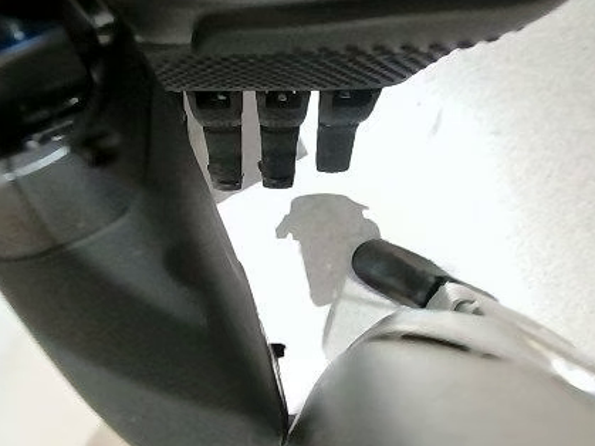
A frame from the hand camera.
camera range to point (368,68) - 8.3 centimeters
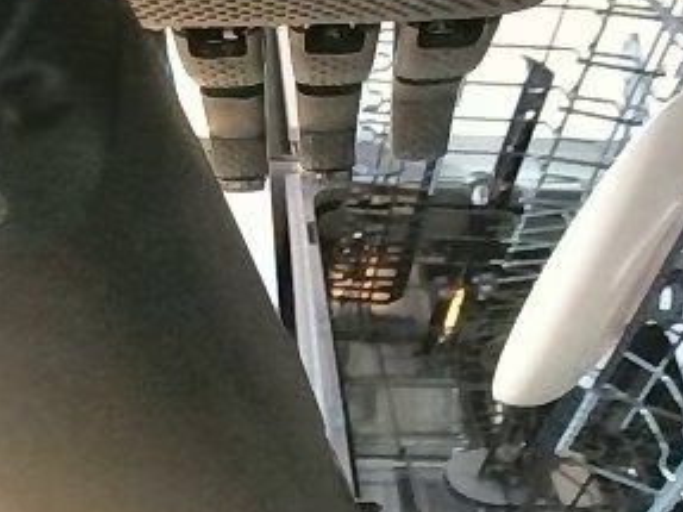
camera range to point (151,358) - 6.1 centimeters
